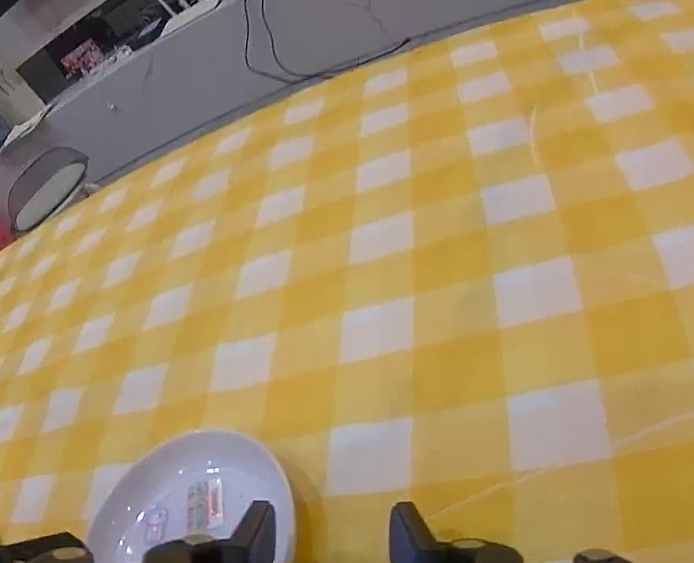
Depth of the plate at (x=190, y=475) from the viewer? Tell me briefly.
The plate at (x=190, y=475) sits about 201 mm away.
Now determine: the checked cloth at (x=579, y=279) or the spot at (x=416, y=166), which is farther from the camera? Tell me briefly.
The spot at (x=416, y=166) is deeper.
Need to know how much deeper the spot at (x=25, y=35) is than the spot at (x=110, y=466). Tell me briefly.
Just about 1488 mm.
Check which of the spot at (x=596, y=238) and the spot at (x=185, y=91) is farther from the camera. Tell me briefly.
The spot at (x=185, y=91) is the farther one.
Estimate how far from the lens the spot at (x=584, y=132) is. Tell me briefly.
About 258 mm.
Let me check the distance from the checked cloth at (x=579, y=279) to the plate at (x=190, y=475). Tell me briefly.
roughly 158 mm
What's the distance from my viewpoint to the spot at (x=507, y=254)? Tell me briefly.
225 mm, roughly.
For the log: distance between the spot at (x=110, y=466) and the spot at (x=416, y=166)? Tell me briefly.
The distance is about 206 mm.
